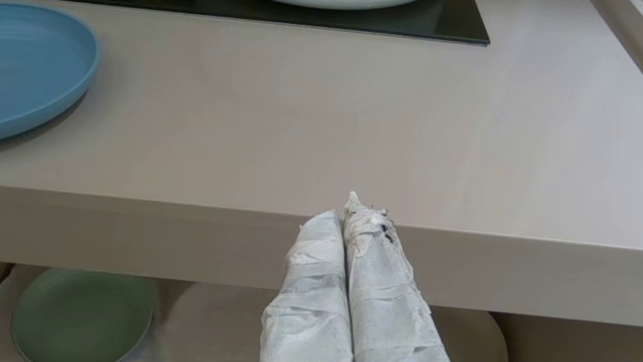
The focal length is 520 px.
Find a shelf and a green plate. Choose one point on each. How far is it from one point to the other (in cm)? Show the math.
Shelf: pixel (585, 360), depth ≈ 57.8 cm
Green plate: pixel (79, 321), depth ≈ 75.4 cm
Difference in the image plane ≈ 64.8 cm
Depth difference = 75.4 − 57.8 = 17.6 cm
Straight-line distance = √(difference in the image plane² + depth difference²) = √(64.8² + 17.6²) = 67.1 cm
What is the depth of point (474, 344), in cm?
75.8
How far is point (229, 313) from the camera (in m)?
0.785
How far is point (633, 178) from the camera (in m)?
0.390
